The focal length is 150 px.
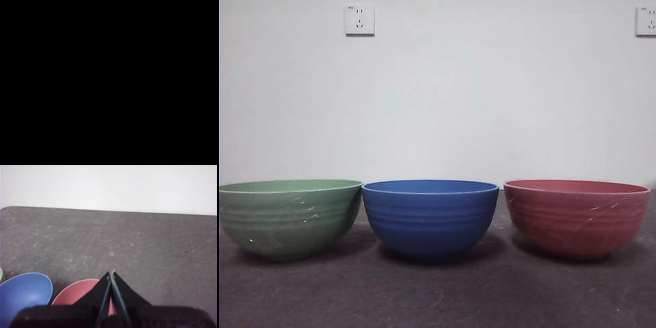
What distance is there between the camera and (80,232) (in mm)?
653

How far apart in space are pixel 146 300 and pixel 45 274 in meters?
0.312

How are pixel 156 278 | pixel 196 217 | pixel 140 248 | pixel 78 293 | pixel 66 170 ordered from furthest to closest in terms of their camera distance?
pixel 66 170 → pixel 196 217 → pixel 140 248 → pixel 156 278 → pixel 78 293

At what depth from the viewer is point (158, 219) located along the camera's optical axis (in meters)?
0.700

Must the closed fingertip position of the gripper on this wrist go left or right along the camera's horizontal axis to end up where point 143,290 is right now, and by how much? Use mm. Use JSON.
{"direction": "right", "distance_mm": 88}

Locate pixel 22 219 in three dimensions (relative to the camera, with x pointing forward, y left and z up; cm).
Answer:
(78.0, 45.2, 13.7)

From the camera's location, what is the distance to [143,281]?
0.433 m

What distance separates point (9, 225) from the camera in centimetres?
73.5

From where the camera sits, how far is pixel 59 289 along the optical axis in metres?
0.431

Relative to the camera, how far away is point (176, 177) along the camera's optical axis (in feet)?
2.127

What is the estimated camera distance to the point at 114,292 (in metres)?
0.105

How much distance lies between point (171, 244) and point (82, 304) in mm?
525

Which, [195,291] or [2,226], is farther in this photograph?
[2,226]

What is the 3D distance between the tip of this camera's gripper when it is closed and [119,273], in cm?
33.5

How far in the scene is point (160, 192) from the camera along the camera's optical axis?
2.290 feet

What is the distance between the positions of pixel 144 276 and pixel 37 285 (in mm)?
293

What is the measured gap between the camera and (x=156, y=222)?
681mm

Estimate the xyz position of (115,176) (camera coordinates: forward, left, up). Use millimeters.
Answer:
(698, -19, 319)

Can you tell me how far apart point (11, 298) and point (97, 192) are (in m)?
0.581

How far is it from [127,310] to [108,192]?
740mm

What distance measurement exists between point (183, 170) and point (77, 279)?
59.4 centimetres

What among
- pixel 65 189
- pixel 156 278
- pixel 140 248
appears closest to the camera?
pixel 156 278

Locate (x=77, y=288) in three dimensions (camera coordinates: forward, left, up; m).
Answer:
(0.359, 0.080, -0.098)

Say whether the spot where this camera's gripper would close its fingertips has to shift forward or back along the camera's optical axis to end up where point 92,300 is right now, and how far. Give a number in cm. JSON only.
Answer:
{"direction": "back", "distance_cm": 5.1}

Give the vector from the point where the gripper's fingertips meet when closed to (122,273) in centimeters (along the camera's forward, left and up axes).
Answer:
(32.6, -3.3, -5.8)

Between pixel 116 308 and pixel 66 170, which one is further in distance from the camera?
pixel 66 170

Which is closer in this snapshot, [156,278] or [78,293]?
[78,293]
